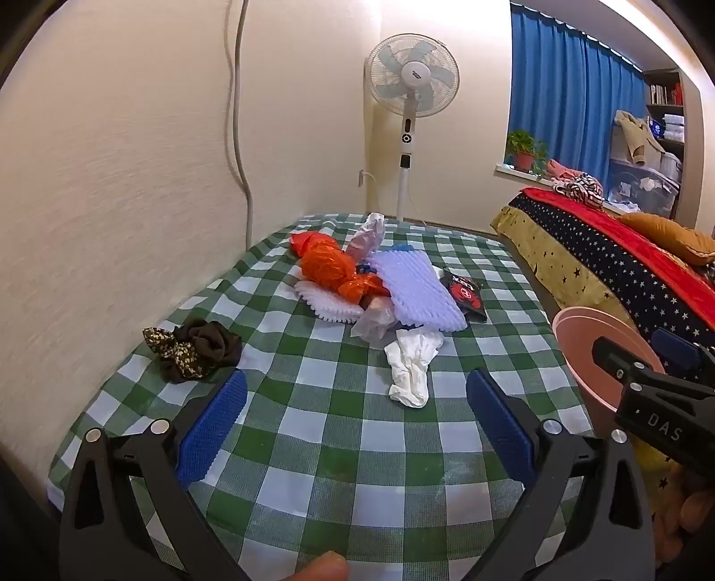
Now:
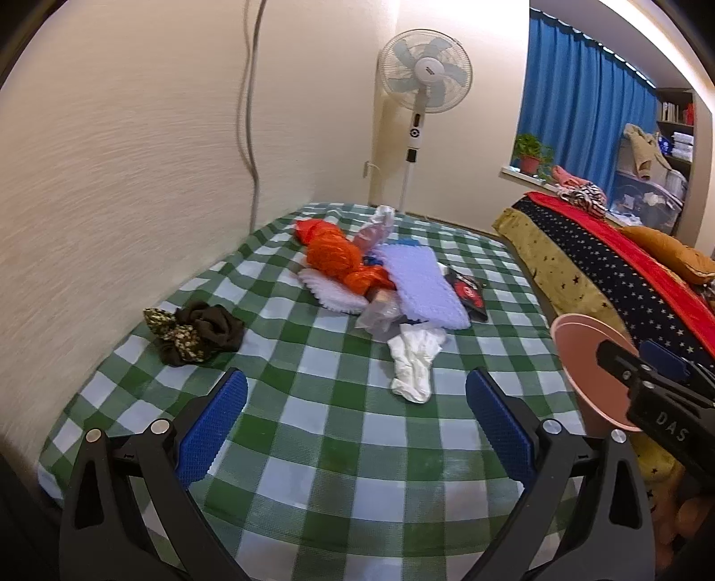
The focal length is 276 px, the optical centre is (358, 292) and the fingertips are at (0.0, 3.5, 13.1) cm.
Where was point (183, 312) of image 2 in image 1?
[181, 330]
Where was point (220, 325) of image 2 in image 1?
[217, 341]
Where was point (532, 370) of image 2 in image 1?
[534, 367]
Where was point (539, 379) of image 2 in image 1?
[541, 376]
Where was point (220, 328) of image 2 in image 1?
[217, 344]
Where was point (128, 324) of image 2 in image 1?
[130, 346]
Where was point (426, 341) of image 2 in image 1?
[422, 345]
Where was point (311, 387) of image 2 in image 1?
[309, 397]
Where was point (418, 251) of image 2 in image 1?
[412, 256]
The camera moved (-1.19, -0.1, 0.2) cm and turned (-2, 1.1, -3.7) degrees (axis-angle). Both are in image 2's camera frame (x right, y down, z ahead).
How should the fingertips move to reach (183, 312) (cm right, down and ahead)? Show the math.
Match in image 1: (181, 330)
Lens distortion: too large to triangulate
Depth: about 20.6 cm
Right of the camera: about -15.3 cm
Down from the camera: about 1.8 cm
From the fingertips = (right, down, depth) - fingertips = (-15.3, 1.8, 20.6) - (0.0, 3.5, 13.1) = (-15.3, -1.7, 7.5) cm
Between the fingers? no
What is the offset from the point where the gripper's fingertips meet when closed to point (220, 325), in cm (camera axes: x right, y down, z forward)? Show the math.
Match in image 1: (217, 341)
Lens distortion: too large to triangulate
Depth: about 20.3 cm
Right of the camera: about -11.1 cm
Down from the camera: about 2.7 cm
From the fingertips = (right, down, depth) - fingertips = (-11.1, 2.7, 20.3) - (0.0, 3.5, 13.1) = (-11.1, -0.8, 7.2) cm
Between the fingers? no
